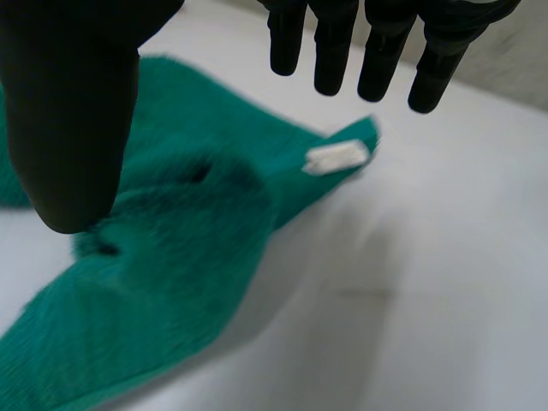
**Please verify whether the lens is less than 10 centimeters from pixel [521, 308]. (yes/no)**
no

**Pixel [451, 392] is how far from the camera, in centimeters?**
16.0 centimeters

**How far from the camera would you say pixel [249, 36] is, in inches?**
22.4 inches

